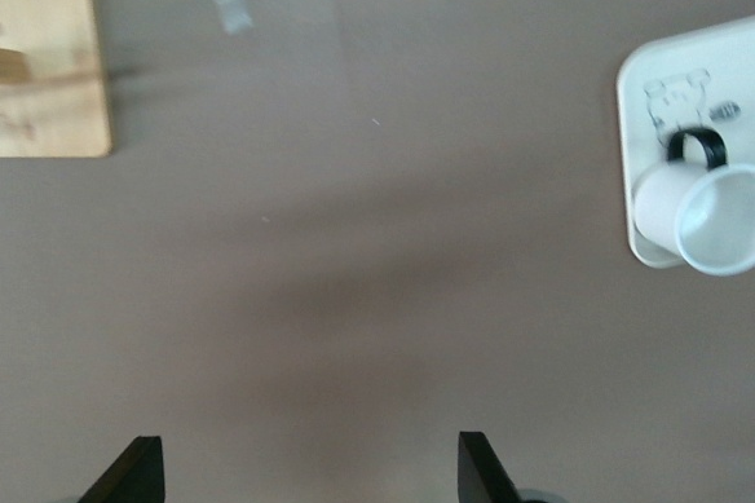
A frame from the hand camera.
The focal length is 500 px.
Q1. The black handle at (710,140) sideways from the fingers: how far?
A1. Maybe 32.1 centimeters right.

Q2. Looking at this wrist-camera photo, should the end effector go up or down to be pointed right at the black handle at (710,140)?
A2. Move the hand up.

